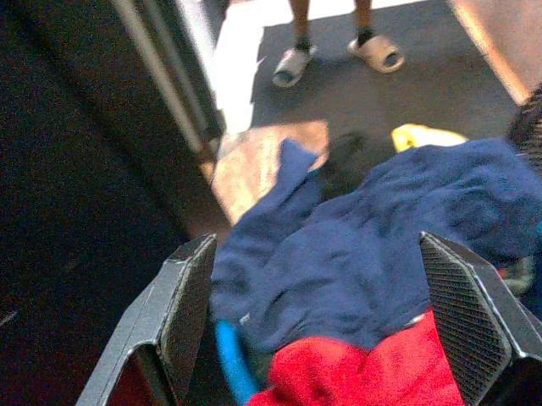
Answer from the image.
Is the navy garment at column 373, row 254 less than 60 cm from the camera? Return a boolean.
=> True
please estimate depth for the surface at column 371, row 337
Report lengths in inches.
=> The surface at column 371, row 337 sits about 9.0 in away.
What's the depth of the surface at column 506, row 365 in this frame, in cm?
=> It's 6.5 cm away.
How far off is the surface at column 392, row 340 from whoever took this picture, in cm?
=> The surface at column 392, row 340 sits about 22.0 cm away.
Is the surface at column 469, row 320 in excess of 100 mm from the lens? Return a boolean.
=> False
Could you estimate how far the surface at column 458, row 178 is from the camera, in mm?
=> 282 mm, roughly.
